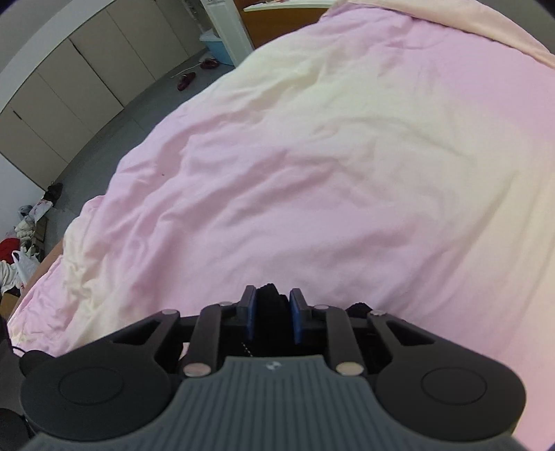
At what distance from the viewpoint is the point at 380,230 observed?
7.79 inches

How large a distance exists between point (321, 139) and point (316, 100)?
7.4cm

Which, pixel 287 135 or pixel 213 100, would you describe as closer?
pixel 287 135

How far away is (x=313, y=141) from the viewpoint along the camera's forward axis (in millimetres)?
260

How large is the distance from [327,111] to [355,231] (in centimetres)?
15.7

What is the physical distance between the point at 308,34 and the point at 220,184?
337 millimetres

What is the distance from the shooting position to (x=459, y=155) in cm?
20.3

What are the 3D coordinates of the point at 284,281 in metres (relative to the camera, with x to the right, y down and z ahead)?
(0.006, 0.036, 0.202)

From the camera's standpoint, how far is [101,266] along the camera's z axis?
292 mm

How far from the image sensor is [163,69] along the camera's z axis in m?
2.25

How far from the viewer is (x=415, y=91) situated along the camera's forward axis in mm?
256

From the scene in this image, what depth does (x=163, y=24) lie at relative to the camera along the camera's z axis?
1833mm

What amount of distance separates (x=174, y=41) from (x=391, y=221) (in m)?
2.99

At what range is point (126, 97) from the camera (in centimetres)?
221.9

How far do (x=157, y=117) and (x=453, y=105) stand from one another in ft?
7.71

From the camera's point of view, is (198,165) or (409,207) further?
(198,165)

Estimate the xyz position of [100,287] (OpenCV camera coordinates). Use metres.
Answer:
(-0.223, 0.067, 0.275)

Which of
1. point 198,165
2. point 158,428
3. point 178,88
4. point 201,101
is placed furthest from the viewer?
point 178,88

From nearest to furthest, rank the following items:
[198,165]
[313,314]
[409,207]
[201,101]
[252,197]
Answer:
[313,314] < [409,207] < [252,197] < [198,165] < [201,101]

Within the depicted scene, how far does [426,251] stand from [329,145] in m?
0.14

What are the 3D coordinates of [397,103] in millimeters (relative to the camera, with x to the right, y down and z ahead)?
(141, -153, 255)

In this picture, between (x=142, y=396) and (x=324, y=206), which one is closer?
(x=142, y=396)

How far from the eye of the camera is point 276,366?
0.192 ft
